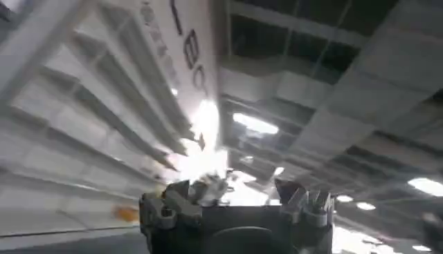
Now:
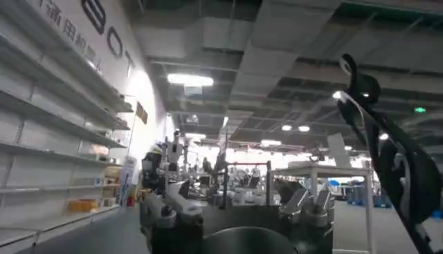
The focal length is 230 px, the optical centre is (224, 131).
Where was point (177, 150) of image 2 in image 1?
[223, 189]
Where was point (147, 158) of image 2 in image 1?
[194, 186]
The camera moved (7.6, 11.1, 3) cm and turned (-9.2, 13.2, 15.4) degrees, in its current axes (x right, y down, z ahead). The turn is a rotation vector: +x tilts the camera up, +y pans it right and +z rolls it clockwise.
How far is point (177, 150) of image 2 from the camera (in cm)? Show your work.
Same point in image 1: (223, 189)
Lens distortion: small
Without the rotation = (223, 189) rotated by (9.2, -13.2, -15.4) degrees = (181, 157)
Shift in y = 157 - 150 = 7 px, too small to triangulate
Depth ≈ 473.3 cm
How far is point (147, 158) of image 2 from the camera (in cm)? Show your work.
Same point in image 1: (194, 186)
Lens distortion: small
Without the rotation = (194, 186) rotated by (9.2, -13.2, -15.4) degrees = (151, 163)
Shift in y = 163 - 158 = 5 px, too small to triangulate
Depth ≈ 487.0 cm
